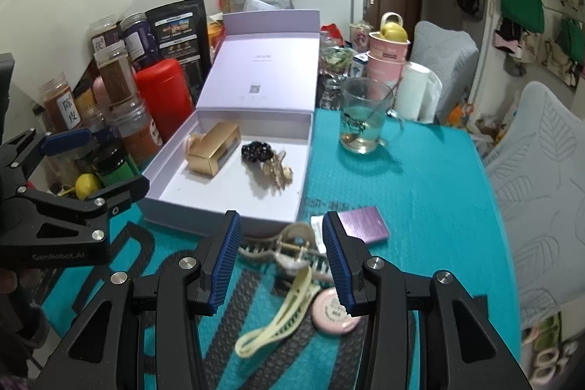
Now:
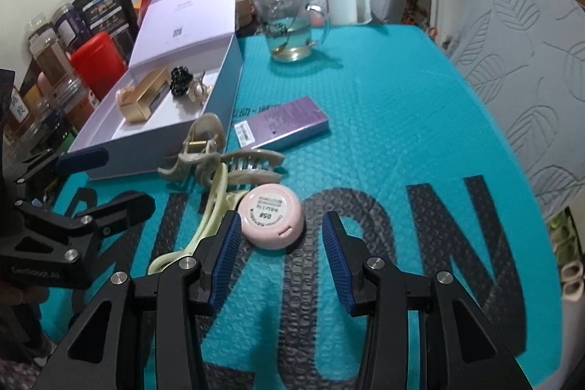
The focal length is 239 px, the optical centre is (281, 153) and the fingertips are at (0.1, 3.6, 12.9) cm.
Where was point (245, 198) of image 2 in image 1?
[321, 295]
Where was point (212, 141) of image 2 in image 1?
[305, 248]
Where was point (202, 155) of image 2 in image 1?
[295, 262]
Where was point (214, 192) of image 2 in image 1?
[296, 287]
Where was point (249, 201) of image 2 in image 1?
[324, 299]
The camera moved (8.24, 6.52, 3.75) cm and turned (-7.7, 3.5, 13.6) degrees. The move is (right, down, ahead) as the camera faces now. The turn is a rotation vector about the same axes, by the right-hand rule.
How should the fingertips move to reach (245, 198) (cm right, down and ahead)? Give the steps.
Match in image 1: (321, 295)
Lens distortion: too large to triangulate
Depth ≈ 17.9 cm
Right of the camera = (x − centre x) × depth / focal length = (245 − 281) × 17.9 / 239 = -2.7 cm
Down from the camera = (y − centre y) × depth / focal length = (198 − 153) × 17.9 / 239 = 3.4 cm
From the fingertips = (right, down, depth) − fingertips = (-2.7, 3.4, 17.9) − (0.1, 3.6, 12.9) = (-2.8, -0.2, 5.0) cm
Between the fingers? no
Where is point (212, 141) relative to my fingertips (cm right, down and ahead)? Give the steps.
Match in image 1: (305, 248)
Lens distortion: small
Corrected for the turn = (305, 248) rotated by (7.7, -3.5, -13.6) degrees = (307, 206)
Shift in x = 307 − 212 = 95 px
Pixels from centre = 307 − 281 = 26 px
Depth = (focal length × move right − pixels from centre × move ahead) / shift = (239 × 8.24 − 26 × 3.75) / 95 = (1969.36 − 97.5) / 95 = 1871.86 / 95 = 19.7 cm
Right of the camera ≈ -5.9 cm
Down from the camera ≈ -1.0 cm
From the fingertips = (right, down, depth) − fingertips = (-5.9, -1.0, 19.7) − (0.1, 3.6, 12.9) = (-6.0, -4.6, 6.8) cm
Between the fingers? no
